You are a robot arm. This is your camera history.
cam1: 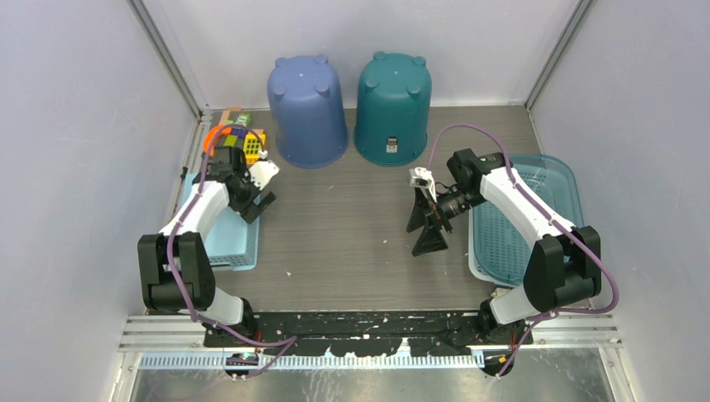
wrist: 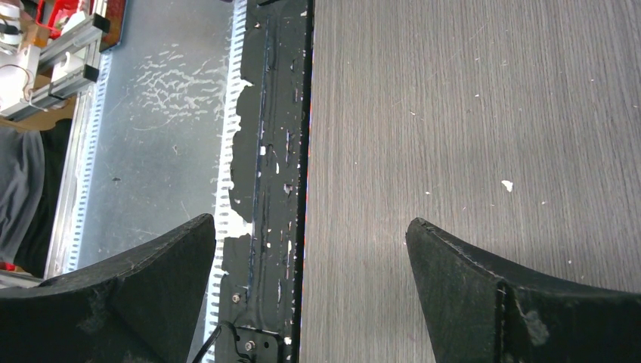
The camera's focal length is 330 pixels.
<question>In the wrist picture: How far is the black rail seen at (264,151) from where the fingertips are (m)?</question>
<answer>About 0.261 m from the black rail seen at (264,151).</answer>
